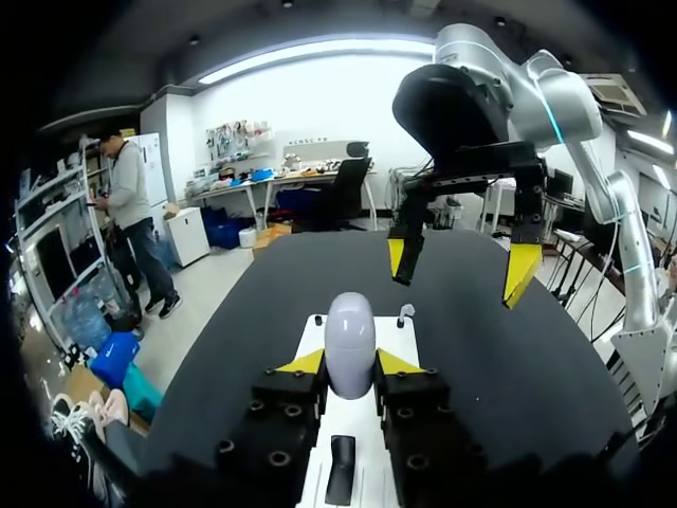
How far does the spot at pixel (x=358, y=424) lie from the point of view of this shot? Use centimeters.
It's about 18.8 centimeters away.

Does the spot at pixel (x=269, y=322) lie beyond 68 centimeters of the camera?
No

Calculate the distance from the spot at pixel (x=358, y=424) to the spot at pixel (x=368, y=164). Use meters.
Roughly 2.079 meters.

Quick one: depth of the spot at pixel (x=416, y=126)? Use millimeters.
142 millimeters or so.

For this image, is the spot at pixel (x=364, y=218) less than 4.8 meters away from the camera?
Yes

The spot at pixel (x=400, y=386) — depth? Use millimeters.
I'd estimate 67 millimeters.

